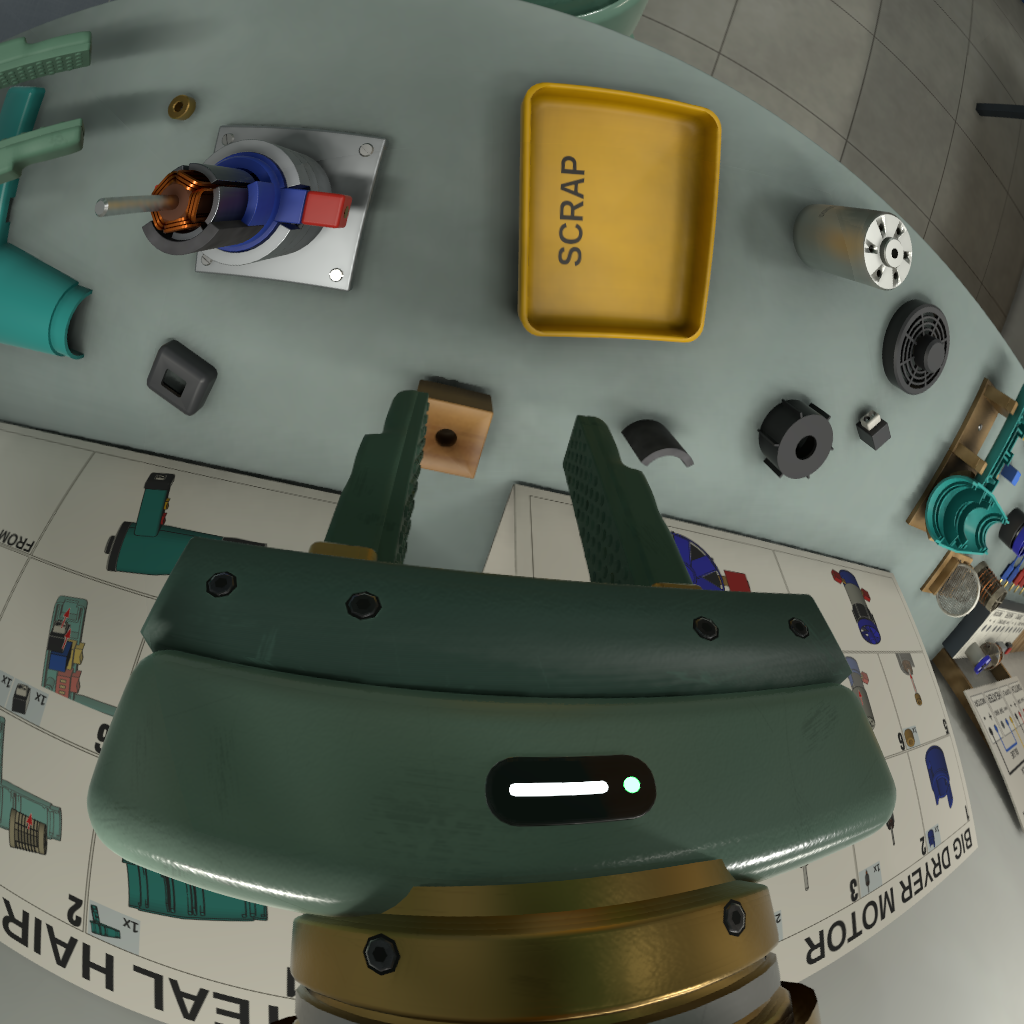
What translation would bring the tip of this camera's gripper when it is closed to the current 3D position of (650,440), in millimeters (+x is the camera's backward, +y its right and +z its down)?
(-97, 80, -12)

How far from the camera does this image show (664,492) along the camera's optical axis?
0.983 ft

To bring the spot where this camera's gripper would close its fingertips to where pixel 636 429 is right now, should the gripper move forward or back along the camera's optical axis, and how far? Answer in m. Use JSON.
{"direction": "forward", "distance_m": 0.111}

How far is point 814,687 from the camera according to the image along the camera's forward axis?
61 millimetres

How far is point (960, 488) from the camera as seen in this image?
30.3 centimetres

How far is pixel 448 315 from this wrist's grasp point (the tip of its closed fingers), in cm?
10.9

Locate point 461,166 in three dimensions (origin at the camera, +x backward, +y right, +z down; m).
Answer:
(-0.181, -0.024, -0.164)

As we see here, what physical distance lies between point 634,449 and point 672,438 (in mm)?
23

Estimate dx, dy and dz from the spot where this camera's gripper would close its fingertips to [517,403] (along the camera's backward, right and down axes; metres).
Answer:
(-0.106, 0.007, -0.033)

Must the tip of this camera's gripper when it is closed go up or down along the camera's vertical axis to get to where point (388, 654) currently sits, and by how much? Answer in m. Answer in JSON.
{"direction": "down", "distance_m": 0.044}

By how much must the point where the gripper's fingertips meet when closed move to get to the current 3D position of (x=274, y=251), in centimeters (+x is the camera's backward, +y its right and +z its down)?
(-0.3, -9.1, -7.8)

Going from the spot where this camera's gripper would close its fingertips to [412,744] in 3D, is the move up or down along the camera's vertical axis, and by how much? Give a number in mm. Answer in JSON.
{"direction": "down", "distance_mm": 51}

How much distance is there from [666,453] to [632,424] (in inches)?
1.45

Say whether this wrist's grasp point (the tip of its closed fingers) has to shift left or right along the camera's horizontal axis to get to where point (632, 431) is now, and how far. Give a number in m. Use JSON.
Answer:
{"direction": "right", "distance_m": 0.074}

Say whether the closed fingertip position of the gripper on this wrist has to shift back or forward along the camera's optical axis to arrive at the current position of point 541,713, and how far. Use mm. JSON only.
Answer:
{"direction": "back", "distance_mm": 99}

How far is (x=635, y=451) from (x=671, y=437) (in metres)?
0.024

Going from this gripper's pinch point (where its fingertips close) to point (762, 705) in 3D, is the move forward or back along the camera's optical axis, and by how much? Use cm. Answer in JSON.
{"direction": "back", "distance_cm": 9.4}

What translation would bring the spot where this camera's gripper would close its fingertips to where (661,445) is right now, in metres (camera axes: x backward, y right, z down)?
(-0.090, 0.084, -0.009)

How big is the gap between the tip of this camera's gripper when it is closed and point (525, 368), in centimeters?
10.8

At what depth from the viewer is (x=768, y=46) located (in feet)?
1.890
